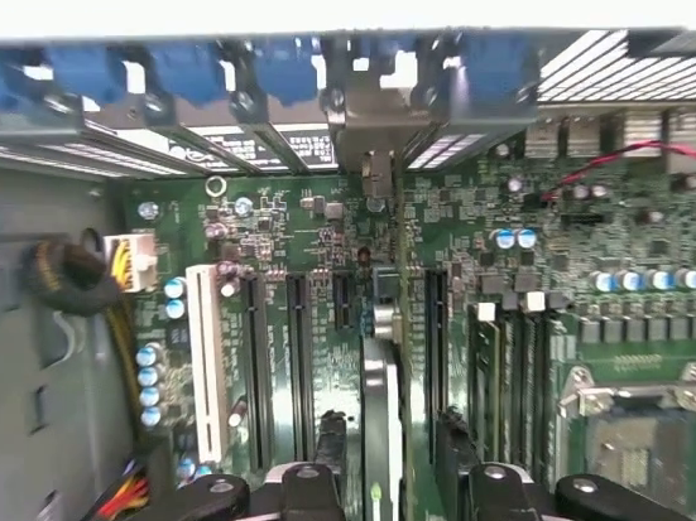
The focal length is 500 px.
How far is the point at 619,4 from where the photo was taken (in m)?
0.070

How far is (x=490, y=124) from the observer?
0.373 feet

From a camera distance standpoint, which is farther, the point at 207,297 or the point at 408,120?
the point at 207,297

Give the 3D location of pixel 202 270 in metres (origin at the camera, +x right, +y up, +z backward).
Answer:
(-0.061, -0.004, -0.211)

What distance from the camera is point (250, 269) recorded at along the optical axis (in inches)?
8.76

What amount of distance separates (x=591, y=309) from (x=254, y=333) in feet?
0.504

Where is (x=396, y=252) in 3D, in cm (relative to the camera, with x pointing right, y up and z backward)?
(2.1, 0.3, -21.8)

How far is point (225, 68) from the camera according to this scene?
10.7cm

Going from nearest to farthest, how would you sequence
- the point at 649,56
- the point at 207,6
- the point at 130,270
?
the point at 207,6, the point at 649,56, the point at 130,270

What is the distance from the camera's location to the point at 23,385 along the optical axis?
16.3 centimetres

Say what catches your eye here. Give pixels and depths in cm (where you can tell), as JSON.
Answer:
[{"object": "green motherboard", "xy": [279, 285], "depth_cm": 22.4}, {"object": "blue retention clips", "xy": [284, 71], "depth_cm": 10.1}, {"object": "silver metal end bracket", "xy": [370, 128], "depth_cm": 11.8}, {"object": "gpu", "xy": [380, 449]}]

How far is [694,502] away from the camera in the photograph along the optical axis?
228mm

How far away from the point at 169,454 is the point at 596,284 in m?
0.206

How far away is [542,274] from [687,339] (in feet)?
0.252

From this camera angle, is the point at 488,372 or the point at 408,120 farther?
the point at 488,372

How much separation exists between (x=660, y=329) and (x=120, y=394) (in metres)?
0.244

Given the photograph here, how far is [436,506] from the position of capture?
0.231 metres

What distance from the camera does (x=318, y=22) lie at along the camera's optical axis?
7.0 cm
